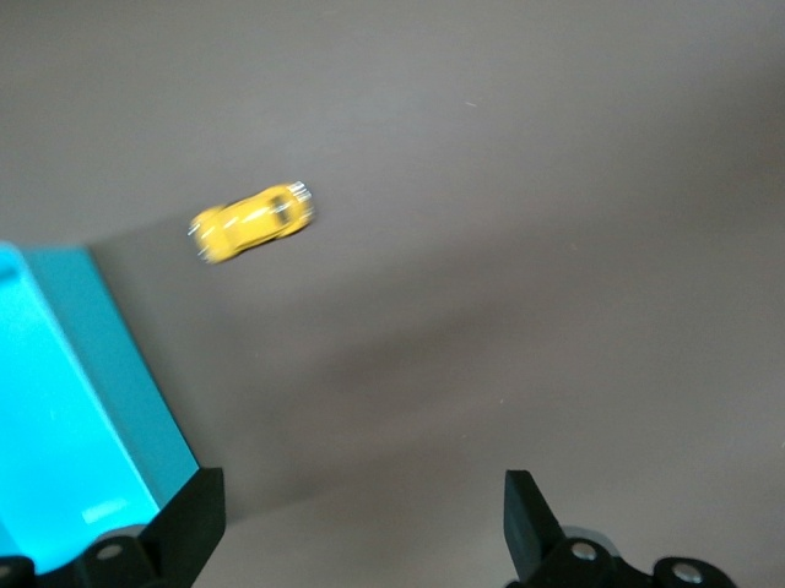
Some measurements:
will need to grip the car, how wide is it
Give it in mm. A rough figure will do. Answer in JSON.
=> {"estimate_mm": 46}
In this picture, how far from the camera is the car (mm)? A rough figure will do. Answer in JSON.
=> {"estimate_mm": 457}
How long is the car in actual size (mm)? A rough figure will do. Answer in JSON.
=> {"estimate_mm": 124}
